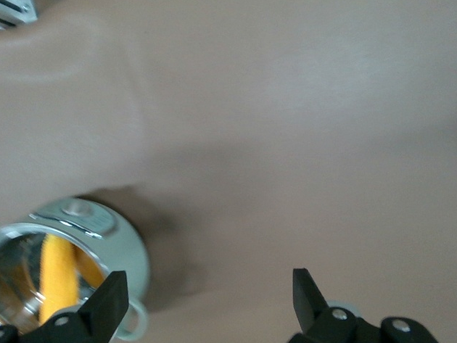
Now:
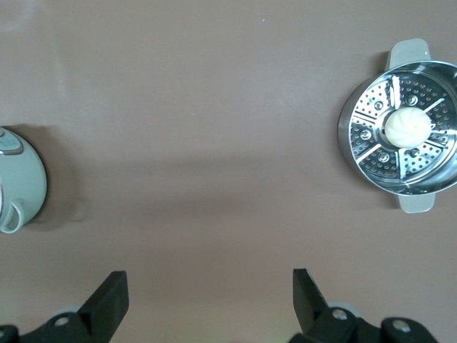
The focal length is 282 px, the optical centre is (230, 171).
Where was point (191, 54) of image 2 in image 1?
[314, 53]
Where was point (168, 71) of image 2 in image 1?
[286, 81]
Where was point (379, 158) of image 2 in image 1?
out of view
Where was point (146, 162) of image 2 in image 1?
[271, 203]
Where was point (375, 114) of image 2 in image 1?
out of view
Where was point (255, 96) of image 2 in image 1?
[409, 91]
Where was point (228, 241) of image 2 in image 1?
[393, 281]
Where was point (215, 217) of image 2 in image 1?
[373, 253]
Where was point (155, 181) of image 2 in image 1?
[287, 225]
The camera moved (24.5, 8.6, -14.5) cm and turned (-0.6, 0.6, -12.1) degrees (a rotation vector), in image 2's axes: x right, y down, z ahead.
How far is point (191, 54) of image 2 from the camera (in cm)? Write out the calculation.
Same point in image 1: (314, 53)
Lens distortion: small
Without the rotation = (314, 53) rotated by (0.6, -0.6, 12.1) degrees = (334, 70)
Parallax in x = 334 - 191 = 143 px
Pixels from centre = 334 - 230 = 104 px
Depth = (focal length × move right - pixels from centre × move ahead) / parallax = (282 × 24.5 - 104 × (-14.5)) / 143 = (6909 - (-1508)) / 143 = 8417 / 143 = 58.9 cm
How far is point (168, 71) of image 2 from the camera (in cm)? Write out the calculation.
Same point in image 1: (286, 81)
Lens distortion: small
Without the rotation = (286, 81) rotated by (0.6, -0.6, 12.1) degrees = (301, 91)
Parallax in x = 301 - 168 = 133 px
Pixels from centre = 301 - 230 = 71 px
Depth = (focal length × move right - pixels from centre × move ahead) / parallax = (282 × 24.5 - 71 × (-14.5)) / 133 = (6909 - (-1029.5)) / 133 = 7938.5 / 133 = 59.7 cm
